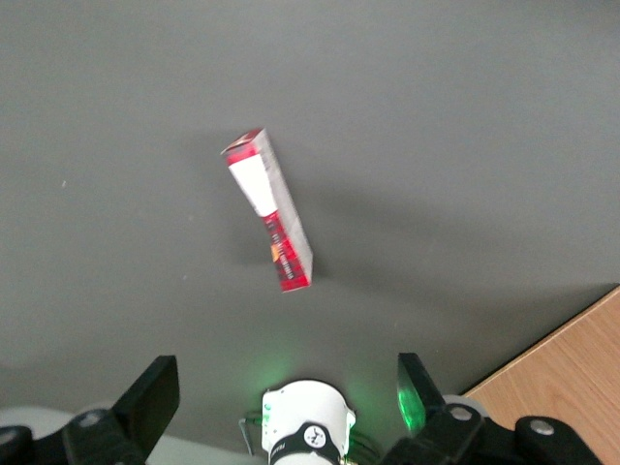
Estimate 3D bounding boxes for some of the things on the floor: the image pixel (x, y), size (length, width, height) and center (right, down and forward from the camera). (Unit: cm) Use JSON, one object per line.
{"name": "red and white box", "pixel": [251, 159], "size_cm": [21.3, 4.5, 10.9], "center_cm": [-4.7, -3.7, 53.1]}

